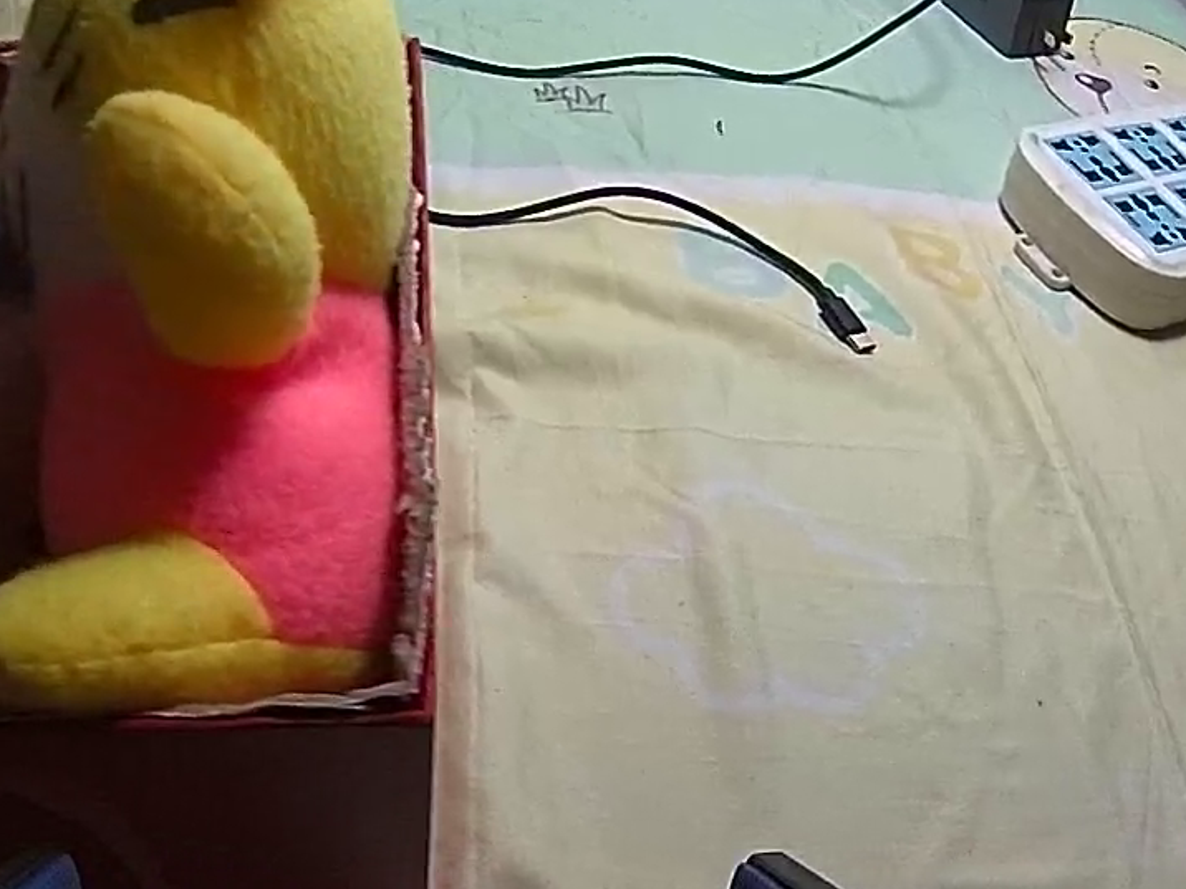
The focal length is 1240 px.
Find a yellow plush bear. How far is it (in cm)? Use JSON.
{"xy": [206, 126], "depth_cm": 17.5}
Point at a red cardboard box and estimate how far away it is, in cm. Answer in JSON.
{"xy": [269, 836], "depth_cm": 21.4}
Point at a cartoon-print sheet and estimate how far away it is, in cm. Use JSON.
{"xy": [1052, 619], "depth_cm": 34.5}
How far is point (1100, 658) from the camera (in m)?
0.337
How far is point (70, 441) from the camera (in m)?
0.218
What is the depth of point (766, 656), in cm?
33.9
